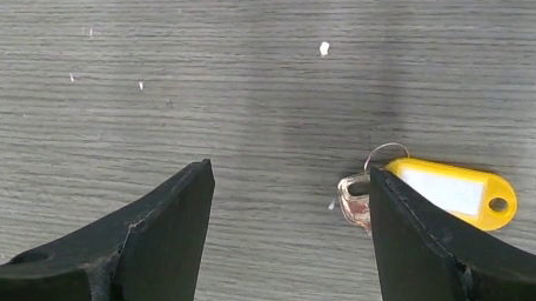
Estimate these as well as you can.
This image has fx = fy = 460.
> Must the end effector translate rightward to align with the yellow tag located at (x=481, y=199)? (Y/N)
Y
